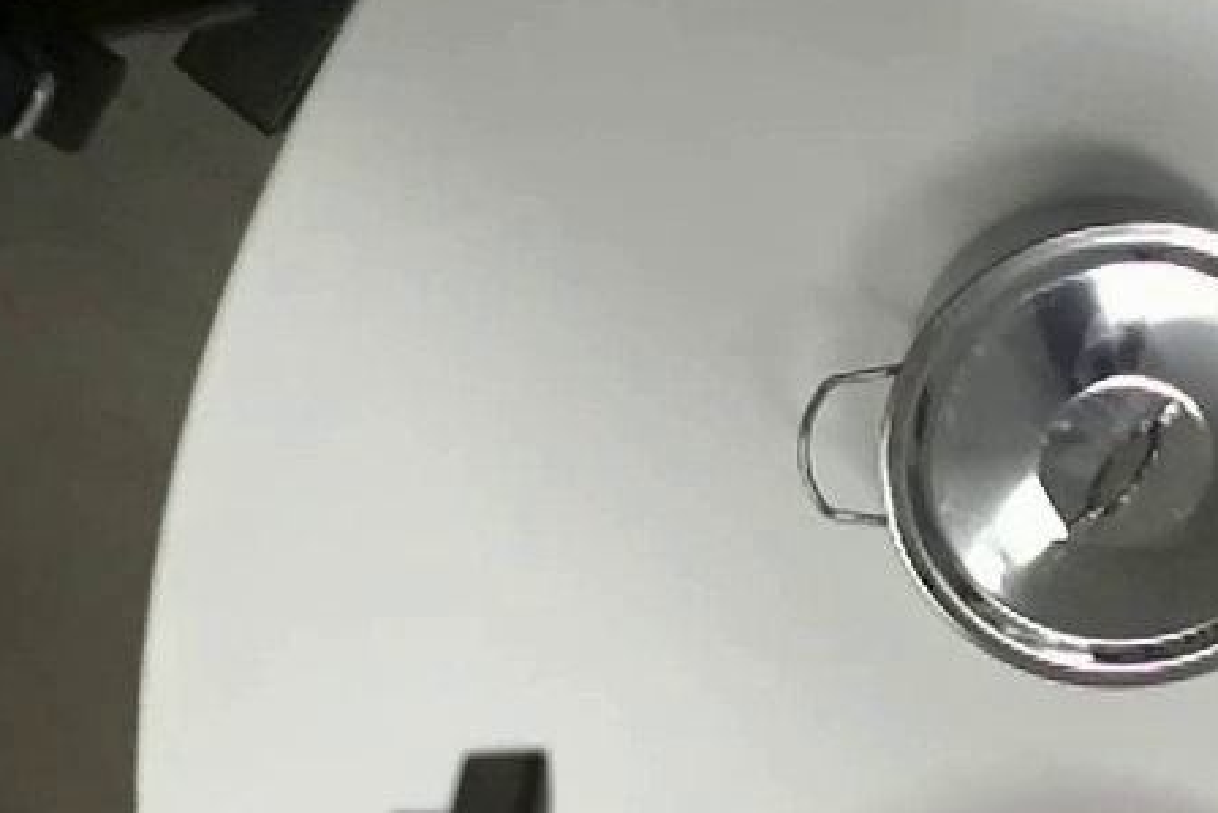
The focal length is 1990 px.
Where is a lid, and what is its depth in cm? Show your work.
Position in the image: (1126, 455)
Opposite edges: (1128, 221), (1128, 681)
Size in the image = 681 - 221 = 460 px
Actual size ≈ 9.5 cm
Depth = focal length · actual size / size in the image = 1990 · 9.5 / 460 = 41.1 cm
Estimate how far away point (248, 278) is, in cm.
49.0
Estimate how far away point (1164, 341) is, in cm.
40.1
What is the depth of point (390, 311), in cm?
49.0
